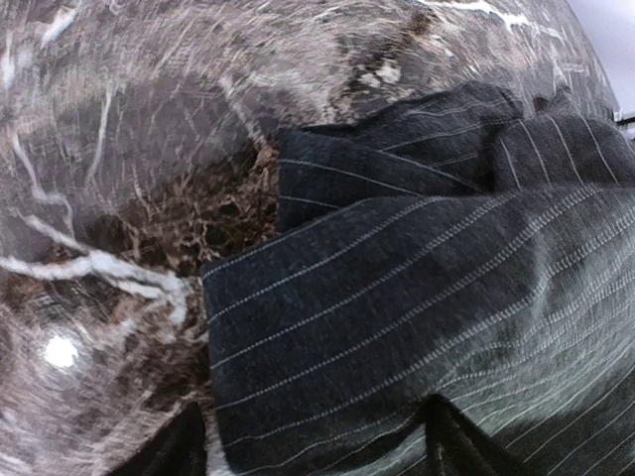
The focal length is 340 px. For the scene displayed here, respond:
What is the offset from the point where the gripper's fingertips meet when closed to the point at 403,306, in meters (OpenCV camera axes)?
(0.025, -0.035, 0.002)

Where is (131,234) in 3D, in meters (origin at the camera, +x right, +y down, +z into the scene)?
(-0.062, -0.002, 0.108)

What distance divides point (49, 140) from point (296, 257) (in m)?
0.102

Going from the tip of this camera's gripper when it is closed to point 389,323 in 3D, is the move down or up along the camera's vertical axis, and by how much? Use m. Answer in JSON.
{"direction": "up", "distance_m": 0.030}

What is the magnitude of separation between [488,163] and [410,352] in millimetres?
111

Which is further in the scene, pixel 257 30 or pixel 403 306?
pixel 257 30

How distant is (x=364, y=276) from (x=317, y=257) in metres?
0.015

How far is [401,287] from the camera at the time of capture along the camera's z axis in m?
0.097

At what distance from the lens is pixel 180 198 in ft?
0.377

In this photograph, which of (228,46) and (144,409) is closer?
(144,409)

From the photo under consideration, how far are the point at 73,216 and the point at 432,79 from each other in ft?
0.598

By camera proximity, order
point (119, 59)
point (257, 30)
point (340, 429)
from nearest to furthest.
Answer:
1. point (340, 429)
2. point (119, 59)
3. point (257, 30)

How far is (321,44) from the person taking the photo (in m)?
0.141

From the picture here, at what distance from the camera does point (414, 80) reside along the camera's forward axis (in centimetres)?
16.0

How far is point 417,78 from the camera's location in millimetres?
161

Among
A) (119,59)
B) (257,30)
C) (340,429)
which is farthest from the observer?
(257,30)

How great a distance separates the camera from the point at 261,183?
0.414 ft

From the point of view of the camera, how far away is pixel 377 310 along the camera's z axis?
95 mm

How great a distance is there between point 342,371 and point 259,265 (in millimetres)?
42

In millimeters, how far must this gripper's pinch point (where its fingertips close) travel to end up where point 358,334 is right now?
29

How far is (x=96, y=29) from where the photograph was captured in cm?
10.4

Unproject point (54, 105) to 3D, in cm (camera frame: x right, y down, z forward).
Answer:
(-9.7, -5.1, 9.8)

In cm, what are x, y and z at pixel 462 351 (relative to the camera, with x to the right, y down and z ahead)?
(4.5, 3.3, 8.9)

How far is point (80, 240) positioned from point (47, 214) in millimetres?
17

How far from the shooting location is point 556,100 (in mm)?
223

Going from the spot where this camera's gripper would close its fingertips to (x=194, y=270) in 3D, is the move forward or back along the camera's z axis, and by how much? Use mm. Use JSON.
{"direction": "forward", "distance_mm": 23}
